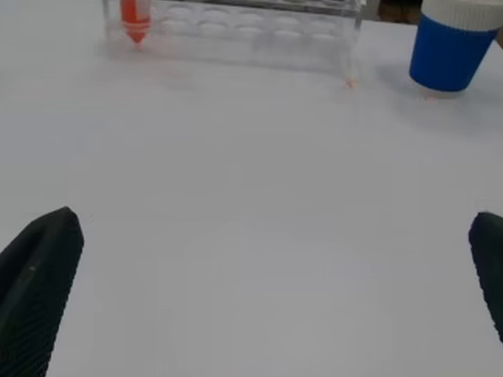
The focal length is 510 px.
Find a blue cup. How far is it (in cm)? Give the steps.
Pixel: (468, 3)
Opposite edges: (417, 27), (492, 41)
Apparent span = sqrt((492 - 417)**2 + (41 - 27)**2) = 76 px
Real span ~ 6.6 cm
Depth = focal length * real span / apparent span = 510 * 6.6 / 76 = 44.3 cm
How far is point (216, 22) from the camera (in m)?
0.49
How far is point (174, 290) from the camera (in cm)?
28.6
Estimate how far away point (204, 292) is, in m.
0.29
